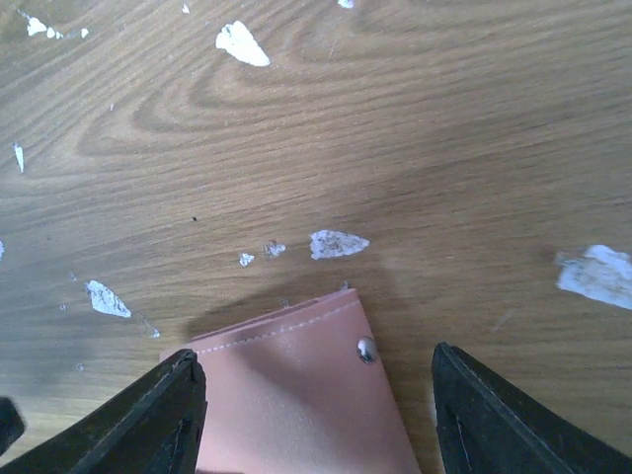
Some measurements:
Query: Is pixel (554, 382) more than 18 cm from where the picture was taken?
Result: Nope.
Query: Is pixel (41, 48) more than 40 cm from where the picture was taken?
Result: Nope.
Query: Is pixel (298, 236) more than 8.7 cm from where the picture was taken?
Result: Yep.
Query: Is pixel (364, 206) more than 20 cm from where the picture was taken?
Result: Nope.
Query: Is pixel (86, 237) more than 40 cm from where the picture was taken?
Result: Nope.
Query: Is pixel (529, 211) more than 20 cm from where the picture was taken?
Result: Nope.
